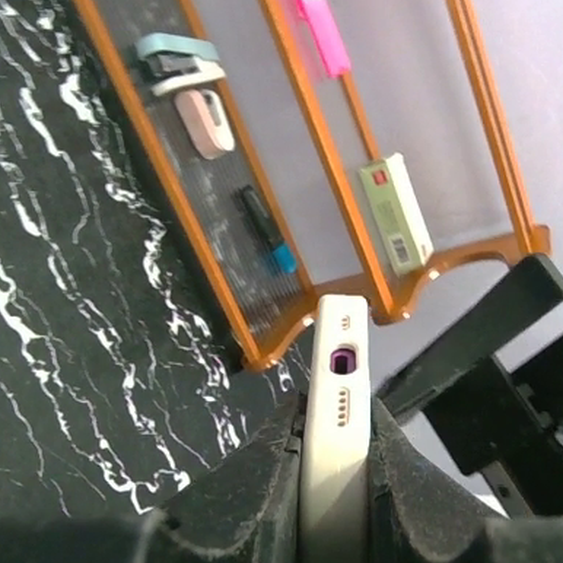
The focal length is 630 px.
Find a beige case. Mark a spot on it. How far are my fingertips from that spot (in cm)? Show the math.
Where the fingertips would meet: pixel (332, 403), depth: about 14.9 cm
Beige case: pixel (197, 102), depth: about 60.0 cm
Ahead = object depth - fingertip depth = 60.0 - 14.9 = 45.1 cm
Right of the fingertips: about -13.6 cm
Down from the fingertips: about -23.3 cm
Distance = sqrt(ahead^2 + right^2 + down^2) = sqrt(45.1^2 + (-13.6)^2 + (-23.3)^2) = 52.6 cm
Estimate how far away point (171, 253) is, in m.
0.58
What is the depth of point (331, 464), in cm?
10.5
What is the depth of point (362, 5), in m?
0.66
